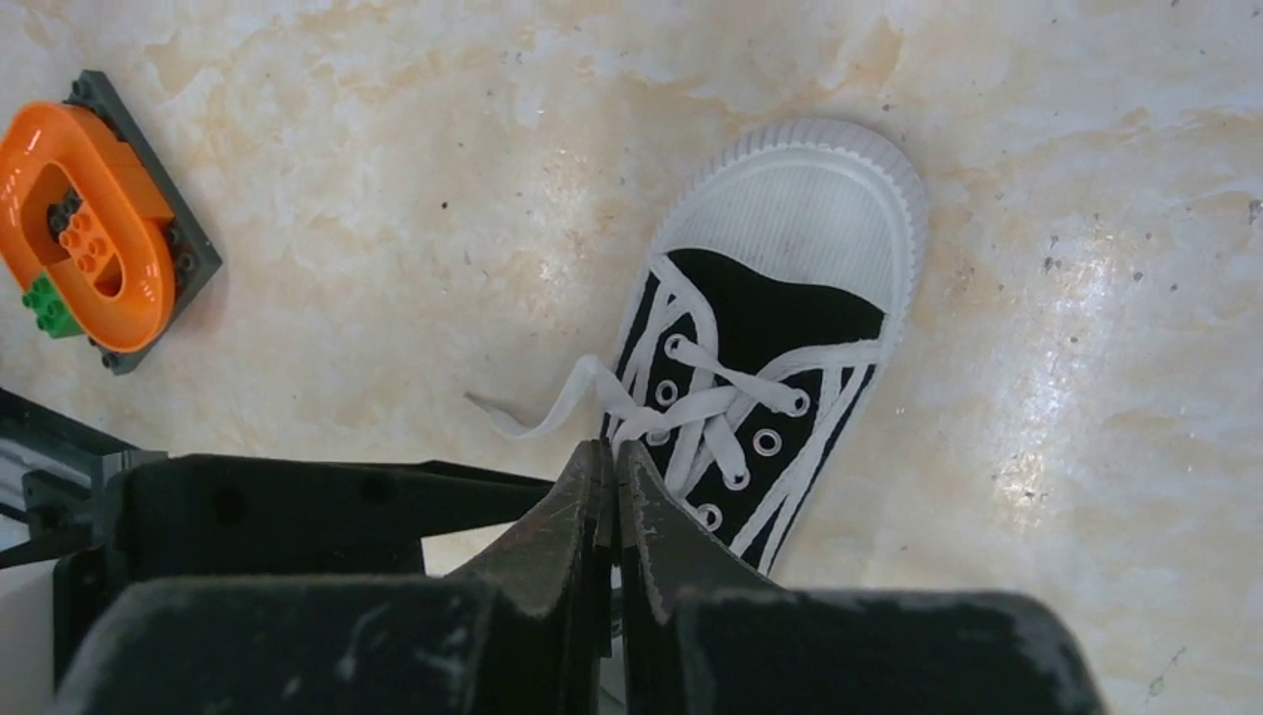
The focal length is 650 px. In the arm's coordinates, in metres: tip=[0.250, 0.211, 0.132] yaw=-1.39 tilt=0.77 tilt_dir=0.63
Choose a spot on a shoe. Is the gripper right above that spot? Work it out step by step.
Shoe: pixel (764, 319)
Where the gripper would land: (694, 392)
Offset right in the picture ~ 0.019 m
Offset up in the picture ~ 0.023 m
Picture right, in the arm's axes = (cos(yaw), sin(yaw)) = (cos(-1.39), sin(-1.39)) = (0.180, -0.984)
Picture up, in the arm's axes = (-sin(yaw), cos(yaw)) = (0.984, 0.180)
Move = offset right * picture right + offset up * picture up = 0.019 * (0.180, -0.984) + 0.023 * (0.984, 0.180) = (0.026, -0.015) m
Target = tip + move = (0.250, 0.211) + (0.026, -0.015) = (0.276, 0.196) m
Length of the move = sqrt(0.026**2 + (-0.015)**2) = 0.030 m
Lined up (within 0.02 m)? 0.030 >= 0.02, so no
